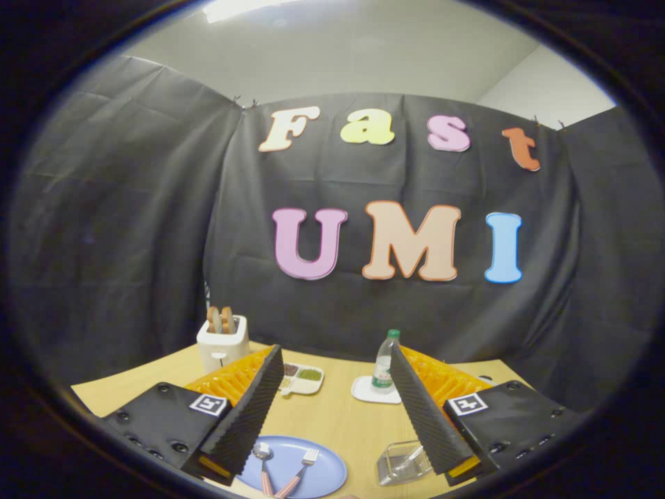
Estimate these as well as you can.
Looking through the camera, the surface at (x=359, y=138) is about 83.2 cm away.
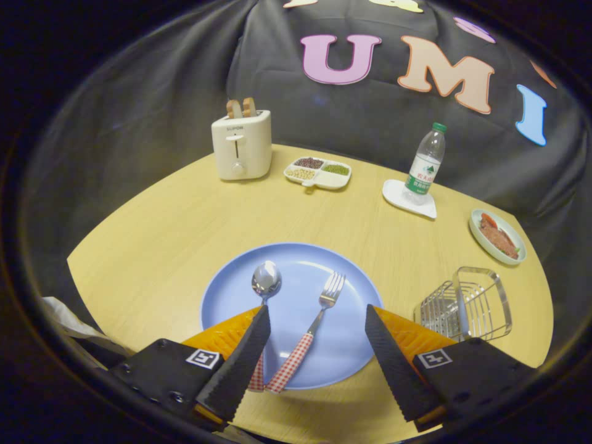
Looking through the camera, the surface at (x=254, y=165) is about 45.4 cm away.
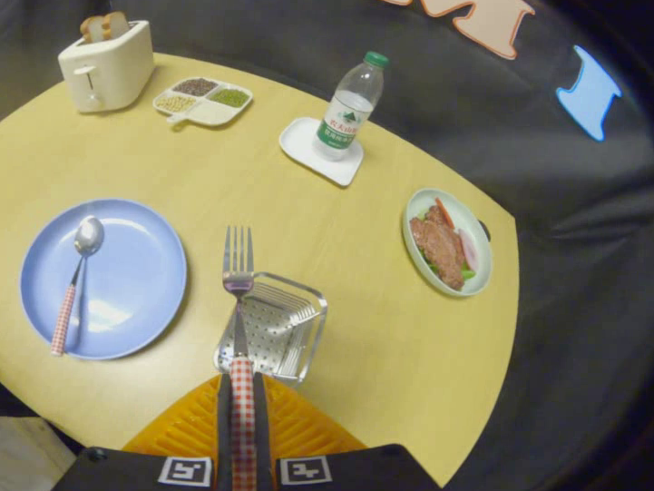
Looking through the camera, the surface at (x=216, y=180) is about 39.4 cm away.
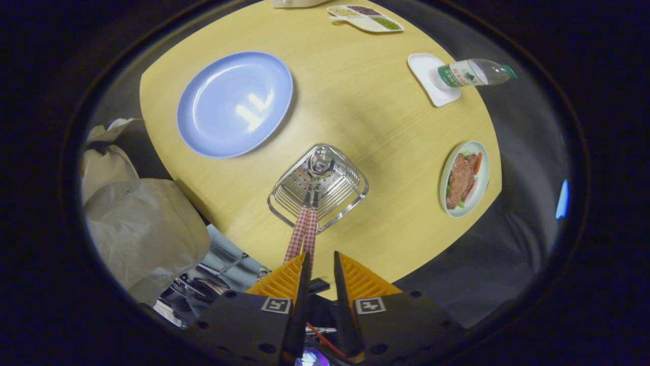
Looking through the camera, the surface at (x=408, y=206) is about 32.2 cm away.
